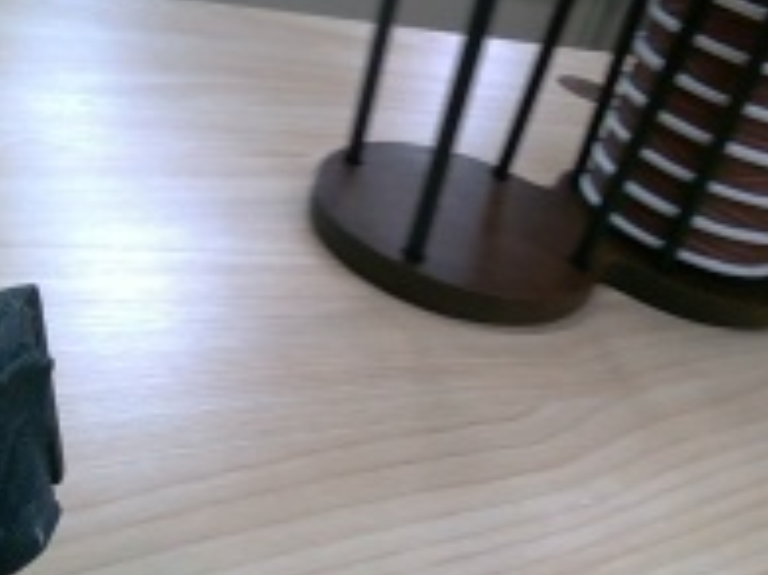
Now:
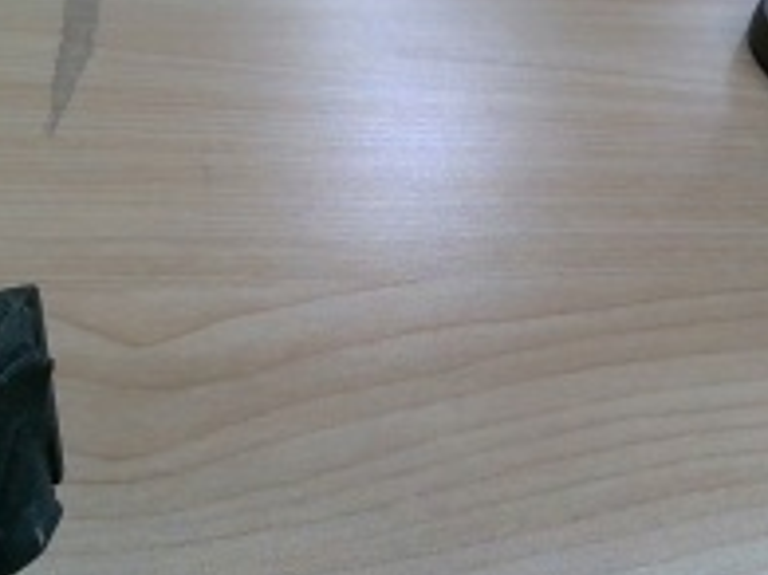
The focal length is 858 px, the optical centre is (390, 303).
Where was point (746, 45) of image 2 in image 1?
[306, 214]
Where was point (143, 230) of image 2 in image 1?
out of view
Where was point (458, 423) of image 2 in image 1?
out of view
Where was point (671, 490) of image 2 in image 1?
out of view
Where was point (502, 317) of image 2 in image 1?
out of view
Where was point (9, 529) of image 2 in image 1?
on the gripper
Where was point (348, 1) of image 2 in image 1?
out of view
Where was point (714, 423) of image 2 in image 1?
out of view
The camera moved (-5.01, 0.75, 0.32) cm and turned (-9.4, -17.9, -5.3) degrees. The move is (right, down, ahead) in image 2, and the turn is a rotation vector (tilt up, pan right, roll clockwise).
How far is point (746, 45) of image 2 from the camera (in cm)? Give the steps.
In image 1: (306, 214)
Lens distortion: small
Corrected for the turn = (306, 214) rotated by (9.4, 17.9, 5.3) degrees = (595, 69)
Disparity in x = 595 - 746 = -151 px
Pixels from centre = 595 - 390 = 205 px
Depth = (focal length × move right - pixels from centre × move ahead) / disparity = (858 × (-5.01) - 205 × 0.32) / (-151) = (-4298.58 - 65.6) / (-151) = -4364.18 / (-151) = 28.9 cm
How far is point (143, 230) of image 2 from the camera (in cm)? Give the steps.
In image 1: out of view, so can't triangulate
Depth by eye ≈ 18.1 cm
